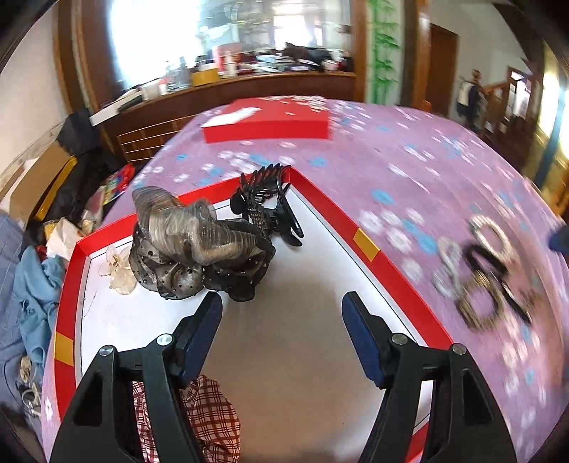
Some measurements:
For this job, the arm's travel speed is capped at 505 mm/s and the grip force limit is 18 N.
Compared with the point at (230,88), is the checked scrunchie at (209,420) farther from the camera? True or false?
false
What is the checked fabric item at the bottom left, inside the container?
It looks like a plaid scrunchie.
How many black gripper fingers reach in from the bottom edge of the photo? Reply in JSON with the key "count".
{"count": 2}
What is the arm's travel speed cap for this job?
The travel speed is capped at 505 mm/s.
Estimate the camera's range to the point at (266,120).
I'd say 13.3 inches.
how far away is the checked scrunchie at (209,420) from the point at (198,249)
They're about 3.9 inches apart.
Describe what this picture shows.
A gripper with two black fingers is over a red-rimmed white tray holding hair accessories, on a purple patterned tablecloth with more hair ties scattered to the right.
